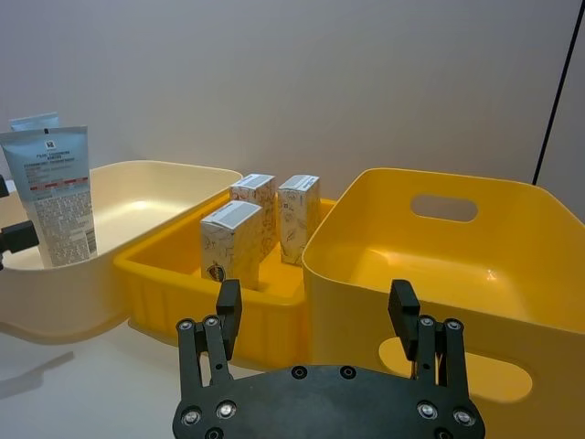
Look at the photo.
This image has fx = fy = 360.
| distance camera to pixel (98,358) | 0.307m |
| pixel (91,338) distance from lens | 0.327m |
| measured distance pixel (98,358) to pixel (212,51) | 0.428m |
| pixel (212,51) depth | 0.523m |
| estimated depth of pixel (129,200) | 0.627m |
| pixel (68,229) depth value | 0.372m |
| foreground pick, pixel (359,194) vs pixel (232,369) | Pixel (232,369) |
